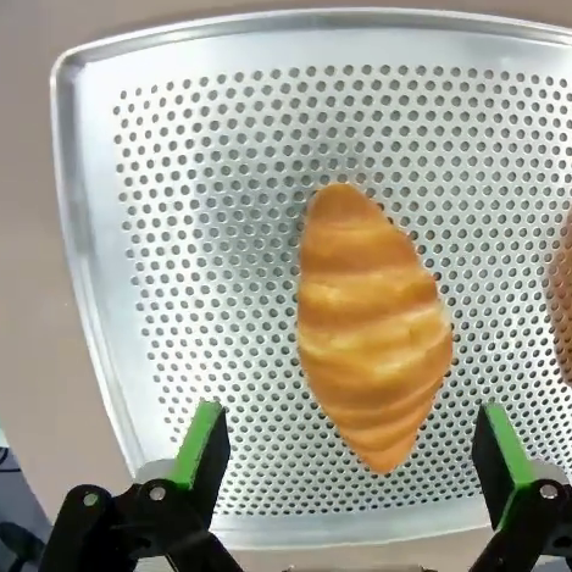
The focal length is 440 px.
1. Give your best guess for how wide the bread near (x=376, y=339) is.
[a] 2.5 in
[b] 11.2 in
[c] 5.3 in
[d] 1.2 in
a
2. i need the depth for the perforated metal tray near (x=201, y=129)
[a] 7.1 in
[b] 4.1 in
a
